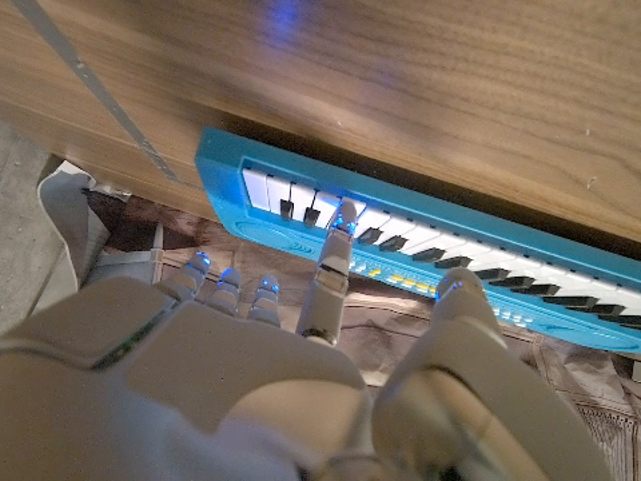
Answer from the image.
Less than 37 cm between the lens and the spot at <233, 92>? Yes.
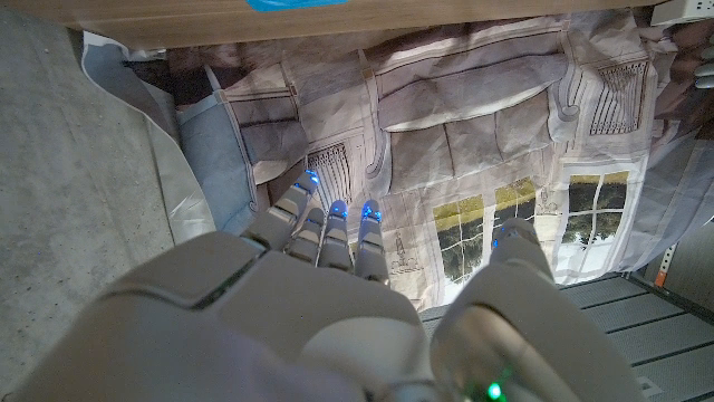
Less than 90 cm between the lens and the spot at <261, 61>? Yes.
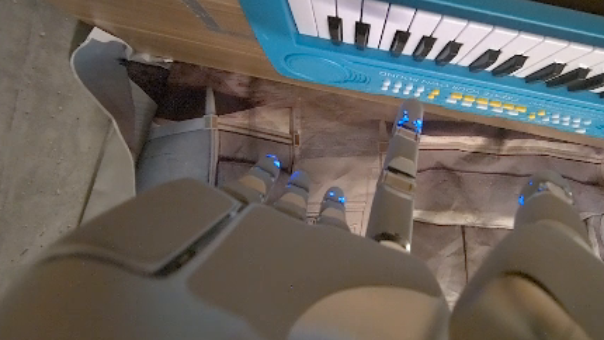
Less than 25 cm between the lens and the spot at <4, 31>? No.
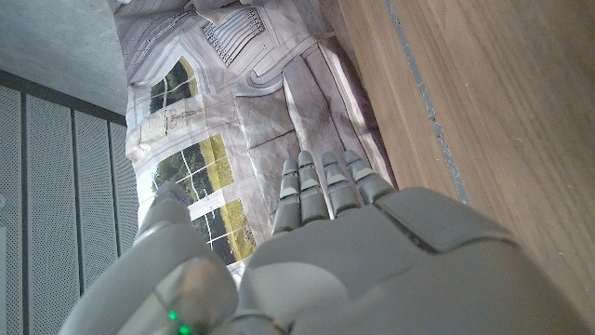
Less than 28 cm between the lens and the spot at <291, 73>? No.
